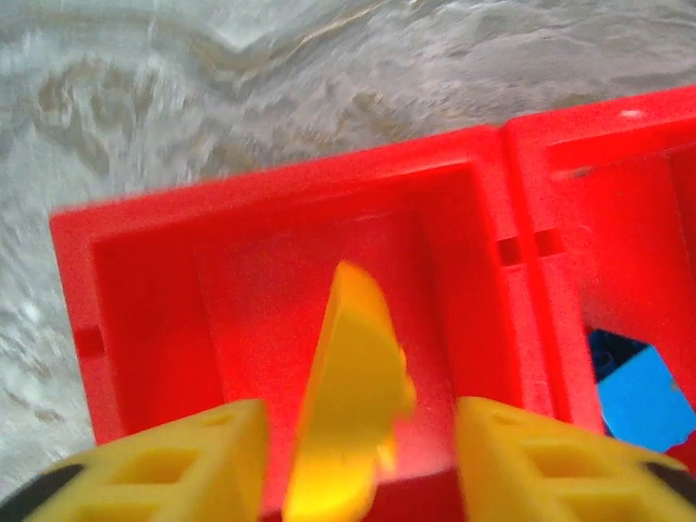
Measured point to point, the spot at pixel (344, 253) and the yellow lego brick located at (350, 381) are 10.0 cm apart.
Measured point to point, the spot at pixel (10, 355) and the spot at pixel (481, 78) are 24.0 cm apart.
Measured point to point, the spot at pixel (415, 228) and the spot at pixel (517, 177) are 7.7 cm apart.
Measured point to point, the spot at pixel (567, 368) and the spot at pixel (570, 469) are 4.7 cm apart.
The z-distance from the camera to the yellow lego brick located at (350, 381) is 9.2 cm.
The camera's distance to the spot at pixel (567, 368) comes out to 11.2 cm.
The picture puts the spot at pixel (570, 469) at a depth of 7.0 cm.
